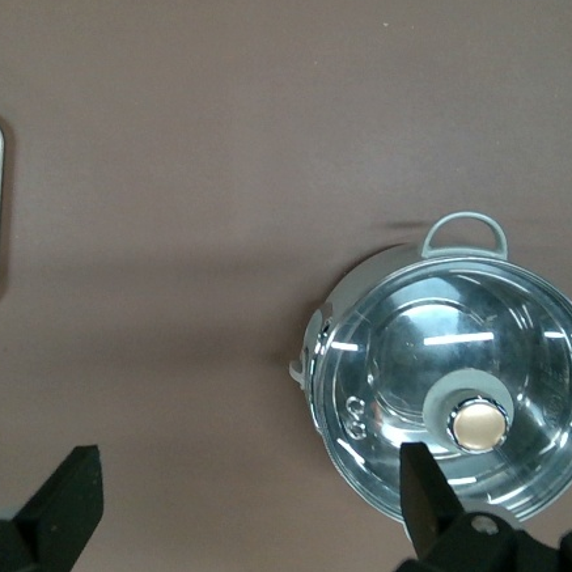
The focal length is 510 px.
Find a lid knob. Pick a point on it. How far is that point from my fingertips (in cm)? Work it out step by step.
Where the fingertips would meet: pixel (251, 452), depth ≈ 16.4 cm
Lid knob: pixel (478, 426), depth ≈ 36.8 cm
Forward = object depth - fingertip depth = 36.8 - 16.4 = 20.4 cm
Right of the fingertips ≈ 15.2 cm
Down from the fingertips ≈ 5.6 cm
Distance = √(forward² + right² + down²) = √(20.4² + 15.2² + 5.6²) = 26.0 cm
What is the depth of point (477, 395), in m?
0.374
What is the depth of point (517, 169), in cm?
52.4
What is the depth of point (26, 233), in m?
0.559
